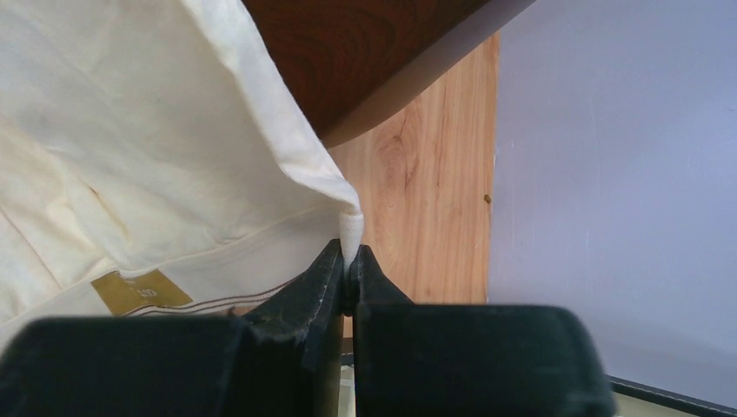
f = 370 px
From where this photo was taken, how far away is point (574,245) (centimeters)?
It's roughly 34.9 cm from the lens.
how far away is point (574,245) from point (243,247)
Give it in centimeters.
Estimated: 30.7 cm.
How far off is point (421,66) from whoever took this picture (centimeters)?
The camera is 17.2 cm from point (421,66).
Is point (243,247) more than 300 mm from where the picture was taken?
No
